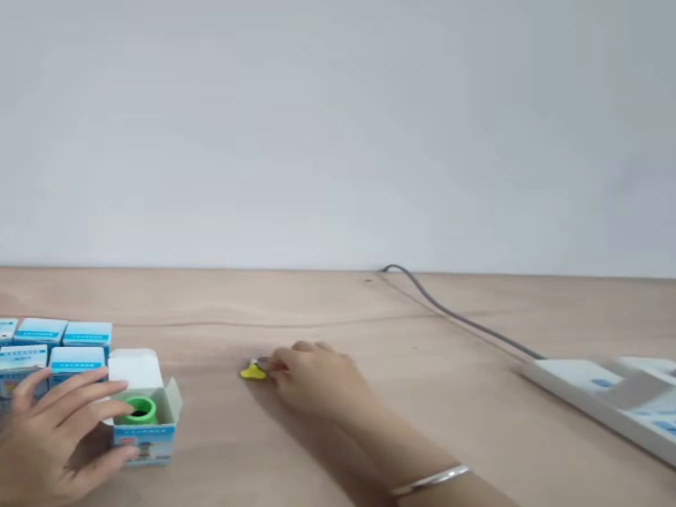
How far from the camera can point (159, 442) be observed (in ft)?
0.772

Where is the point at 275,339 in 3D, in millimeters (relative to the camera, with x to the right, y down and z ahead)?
(-65, 145, 500)

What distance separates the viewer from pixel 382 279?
2.671ft

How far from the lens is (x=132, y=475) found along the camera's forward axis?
230 mm

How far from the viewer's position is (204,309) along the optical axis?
1.704ft

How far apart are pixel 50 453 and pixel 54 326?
0.552ft

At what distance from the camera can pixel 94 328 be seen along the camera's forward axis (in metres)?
0.305

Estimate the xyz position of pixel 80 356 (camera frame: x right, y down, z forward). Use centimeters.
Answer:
(-20.1, 11.7, 26.3)

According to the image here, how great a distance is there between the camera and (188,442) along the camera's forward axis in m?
0.280

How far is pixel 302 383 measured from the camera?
1.142 ft

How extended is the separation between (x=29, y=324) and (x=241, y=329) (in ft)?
0.924

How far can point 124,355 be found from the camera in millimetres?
280

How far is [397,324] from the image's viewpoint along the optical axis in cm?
63.8

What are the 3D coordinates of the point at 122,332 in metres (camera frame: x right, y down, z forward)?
(-0.239, 0.127, 0.405)

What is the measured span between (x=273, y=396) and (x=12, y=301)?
0.380 metres
